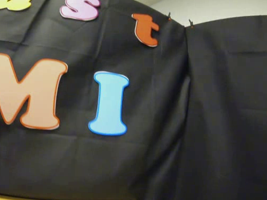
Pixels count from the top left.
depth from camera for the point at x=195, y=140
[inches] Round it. 33 in
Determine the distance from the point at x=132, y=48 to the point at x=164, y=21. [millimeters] 510 mm
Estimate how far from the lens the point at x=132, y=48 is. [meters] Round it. 0.90 m
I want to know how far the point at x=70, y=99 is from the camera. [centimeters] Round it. 64 cm
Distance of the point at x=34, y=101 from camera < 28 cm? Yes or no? No
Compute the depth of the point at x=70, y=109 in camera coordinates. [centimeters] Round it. 63 cm
